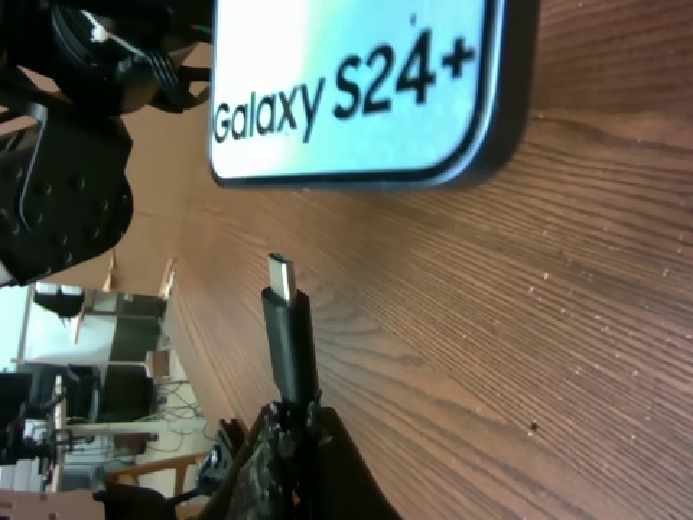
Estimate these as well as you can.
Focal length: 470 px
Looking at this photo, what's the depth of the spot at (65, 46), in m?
0.185
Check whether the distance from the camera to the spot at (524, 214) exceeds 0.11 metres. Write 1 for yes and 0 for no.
1
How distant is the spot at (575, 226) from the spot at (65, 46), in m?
0.246
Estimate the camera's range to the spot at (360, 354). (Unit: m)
0.366
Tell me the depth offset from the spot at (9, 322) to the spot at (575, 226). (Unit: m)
-3.806
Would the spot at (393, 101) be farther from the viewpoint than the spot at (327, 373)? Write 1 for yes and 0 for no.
0
